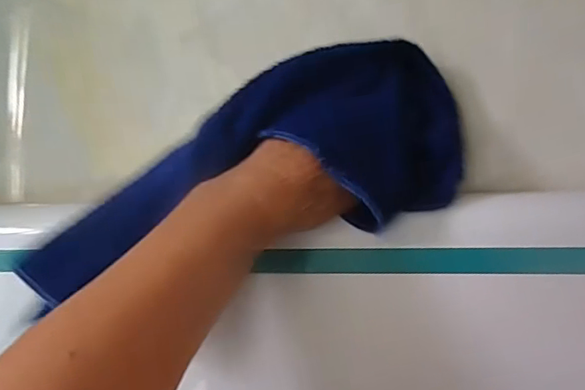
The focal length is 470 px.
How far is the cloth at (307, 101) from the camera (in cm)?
26.9
